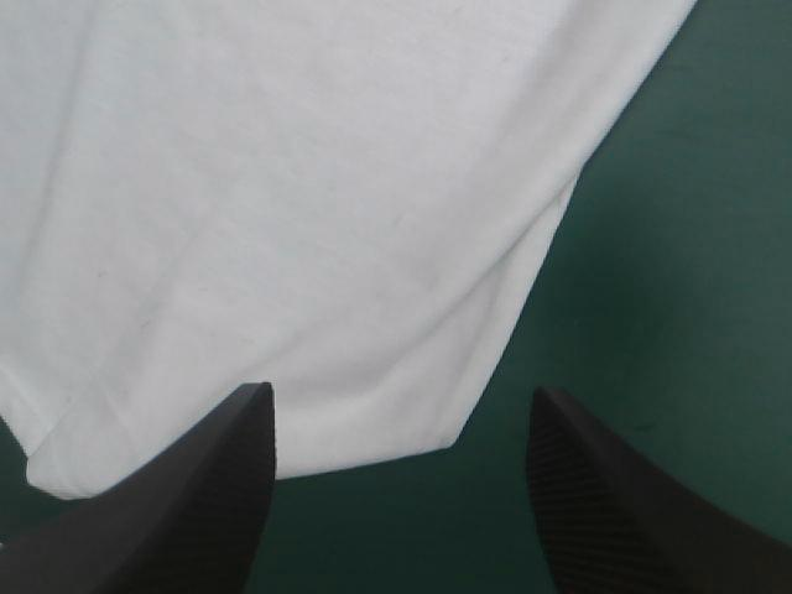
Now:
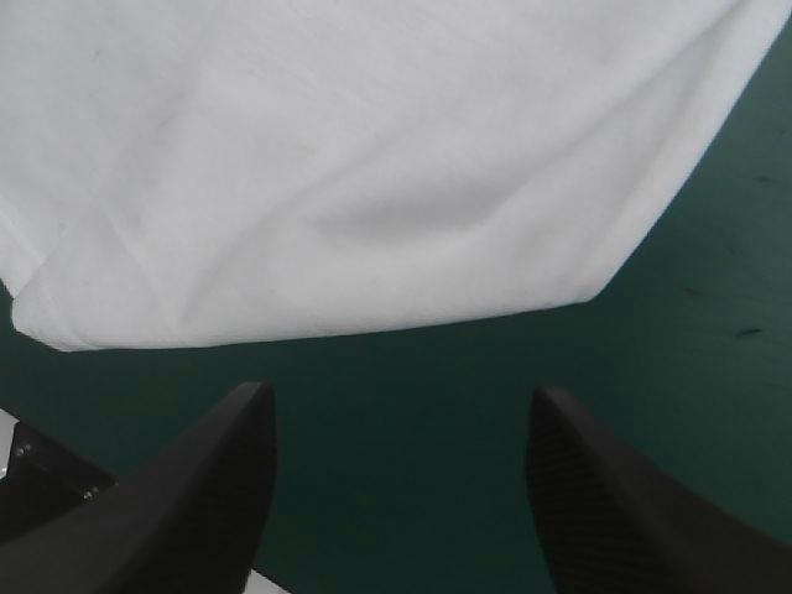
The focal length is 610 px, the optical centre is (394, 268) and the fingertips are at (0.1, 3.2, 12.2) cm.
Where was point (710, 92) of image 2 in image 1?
[503, 304]
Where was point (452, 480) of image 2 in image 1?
out of view
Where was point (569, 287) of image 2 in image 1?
[432, 437]
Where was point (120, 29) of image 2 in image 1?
[116, 259]
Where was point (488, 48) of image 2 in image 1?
[361, 273]
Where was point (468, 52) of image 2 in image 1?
[349, 276]
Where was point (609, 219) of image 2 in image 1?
[452, 388]
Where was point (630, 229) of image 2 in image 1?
[467, 395]
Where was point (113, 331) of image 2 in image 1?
[103, 482]
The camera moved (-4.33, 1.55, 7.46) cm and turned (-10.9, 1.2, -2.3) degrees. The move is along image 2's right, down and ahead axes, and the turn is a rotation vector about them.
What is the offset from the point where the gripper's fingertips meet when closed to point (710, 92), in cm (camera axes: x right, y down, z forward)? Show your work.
Same point in image 1: (503, 304)
Lens distortion: small
Without the rotation = (503, 304) rotated by (10.9, -1.2, 2.3) degrees = (491, 192)
Disparity in x = 491 - 710 = -219 px
Pixels from centre = 491 - 394 = 97 px
Depth = (focal length * move right - pixels from centre * move ahead) / disparity = (610 * (-4.33) - 97 * 7.46) / (-219) = (-2641.3 - 723.62) / (-219) = -3364.92 / (-219) = 15.4 cm
Right of the camera = (x - centre x) * depth / focal length = (710 - 394) * 15.4 / 610 = 8.0 cm
Down from the camera = (y - centre y) * depth / focal length = (92 - 268) * 15.4 / 610 = -4.4 cm
From the fingertips = (right, down, depth) - fingertips = (8.0, -4.4, 15.4) - (0.1, 3.2, 12.2) = (7.9, -7.6, 3.2) cm
Between the fingers? no
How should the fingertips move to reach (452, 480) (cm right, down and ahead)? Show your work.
Same point in image 1: out of view, so can't triangulate
Depth by eye ~ 21.2 cm
Right of the camera = (x - centre x) * depth / focal length = (452 - 394) * 21.2 / 610 = 2.0 cm
Down from the camera = (y - centre y) * depth / focal length = (480 - 268) * 21.2 / 610 = 7.4 cm
From the fingertips = (right, down, depth) - fingertips = (2.0, 7.4, 21.2) - (0.1, 3.2, 12.2) = (1.9, 4.2, 9.0) cm
Between the fingers? no
